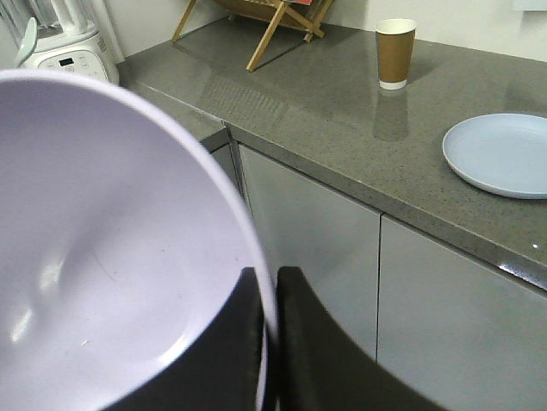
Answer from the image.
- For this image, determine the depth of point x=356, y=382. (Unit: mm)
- 67 millimeters from the camera.
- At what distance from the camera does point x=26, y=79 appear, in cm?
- It's 10.9 centimeters away.
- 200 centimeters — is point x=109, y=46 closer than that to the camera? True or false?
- True.
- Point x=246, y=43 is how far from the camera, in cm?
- Point x=246, y=43 sits about 132.5 centimeters away.
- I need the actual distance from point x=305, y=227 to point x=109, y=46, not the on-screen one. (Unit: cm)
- I'd say 88.0 centimeters.
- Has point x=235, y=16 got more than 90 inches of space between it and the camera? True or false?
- False.
